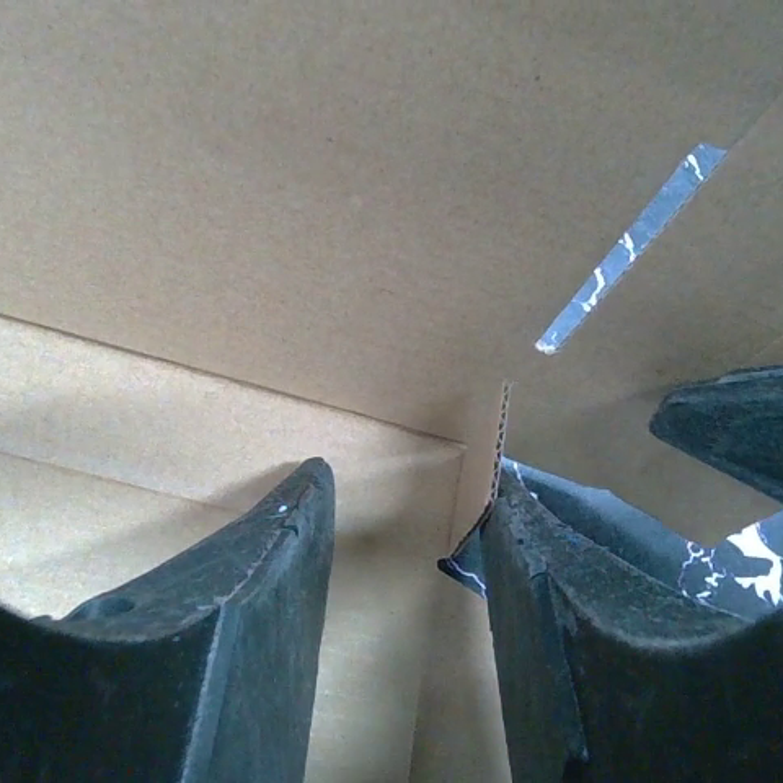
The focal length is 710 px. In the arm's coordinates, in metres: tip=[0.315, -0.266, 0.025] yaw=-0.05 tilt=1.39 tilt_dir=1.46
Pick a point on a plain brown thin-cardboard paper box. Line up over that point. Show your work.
Plain brown thin-cardboard paper box: at (299, 196)
Spot straight below the gripper: (392, 494)
Error right in the picture ≈ -0.035 m
Error up in the picture ≈ 0.021 m
Picture right, in the arm's axes = (cos(yaw), sin(yaw)) = (cos(-0.05), sin(-0.05)) = (0.999, -0.050)
Picture up, in the arm's axes = (-sin(yaw), cos(yaw)) = (0.050, 0.999)
Move = error right · picture right + error up · picture up = -0.035 · (0.999, -0.050) + 0.021 · (0.050, 0.999) = (-0.034, 0.023) m
Target = tip + move = (0.315, -0.266) + (-0.034, 0.023) = (0.281, -0.243) m
Distance to move = √((-0.034)² + 0.023²) = 0.041 m
Lined up to begin with (within 0.02 m)? 0.041 ≥ 0.02, so no
